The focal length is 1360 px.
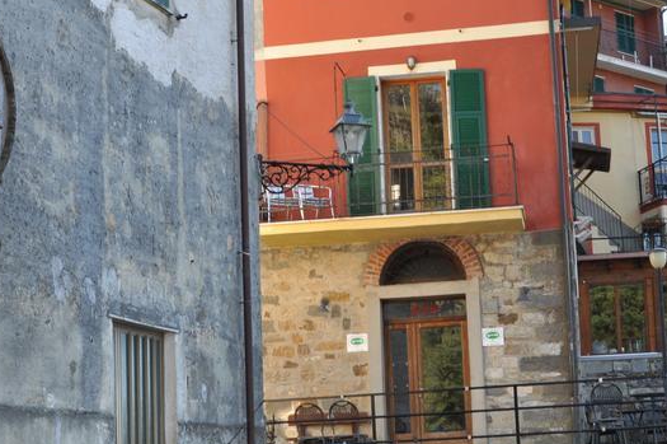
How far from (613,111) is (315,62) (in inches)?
807

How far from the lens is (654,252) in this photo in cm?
2084

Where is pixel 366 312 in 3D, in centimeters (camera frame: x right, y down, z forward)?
(51, 138, 2076)

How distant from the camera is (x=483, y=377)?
20044mm

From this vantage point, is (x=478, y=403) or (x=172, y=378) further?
(x=478, y=403)

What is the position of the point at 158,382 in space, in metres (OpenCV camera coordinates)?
(-1.48, 1.35, 11.39)

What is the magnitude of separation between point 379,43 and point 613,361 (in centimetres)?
880

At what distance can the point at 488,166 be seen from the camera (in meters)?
20.6

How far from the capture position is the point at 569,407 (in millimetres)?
19255

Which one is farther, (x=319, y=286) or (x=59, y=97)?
(x=319, y=286)

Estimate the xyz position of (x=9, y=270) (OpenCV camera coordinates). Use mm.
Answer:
(-2192, 327, 9193)

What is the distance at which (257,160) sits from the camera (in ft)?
44.6

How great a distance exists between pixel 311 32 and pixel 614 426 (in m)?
7.72

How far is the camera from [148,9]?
38.1 feet

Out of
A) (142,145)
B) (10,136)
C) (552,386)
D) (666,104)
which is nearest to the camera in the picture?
(10,136)

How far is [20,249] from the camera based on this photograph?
9.36 m

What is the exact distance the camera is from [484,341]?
2014 cm

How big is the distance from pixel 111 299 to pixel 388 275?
11064 millimetres

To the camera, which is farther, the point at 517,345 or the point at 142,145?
the point at 517,345

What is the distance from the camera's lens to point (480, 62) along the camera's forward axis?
68.7ft

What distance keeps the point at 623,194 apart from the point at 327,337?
20.8 metres

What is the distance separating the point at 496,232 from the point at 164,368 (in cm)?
985

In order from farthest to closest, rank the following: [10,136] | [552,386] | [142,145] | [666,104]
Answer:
1. [666,104]
2. [552,386]
3. [142,145]
4. [10,136]
